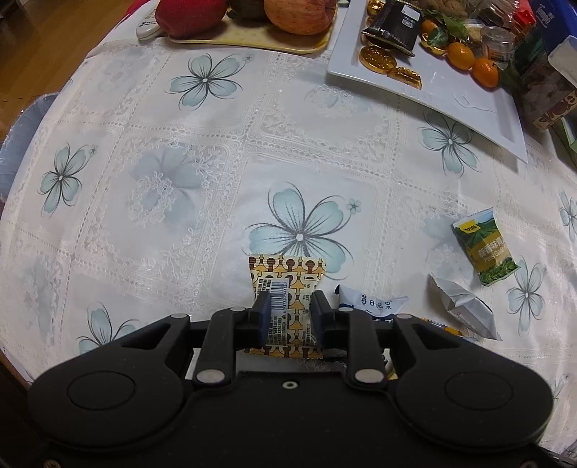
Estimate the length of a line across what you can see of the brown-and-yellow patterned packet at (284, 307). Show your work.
Actual size ≈ 6.6 cm
Opposite edges: (283, 357), (287, 257)
Apparent size = √((287 - 283)² + (357 - 257)²) = 100 px
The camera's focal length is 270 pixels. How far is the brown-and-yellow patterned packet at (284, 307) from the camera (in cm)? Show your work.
Distance = focal length · actual size / apparent size = 270 · 6.6 / 100 = 17.8 cm
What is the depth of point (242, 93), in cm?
22.6
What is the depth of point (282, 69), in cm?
23.2
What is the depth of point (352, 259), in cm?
19.9
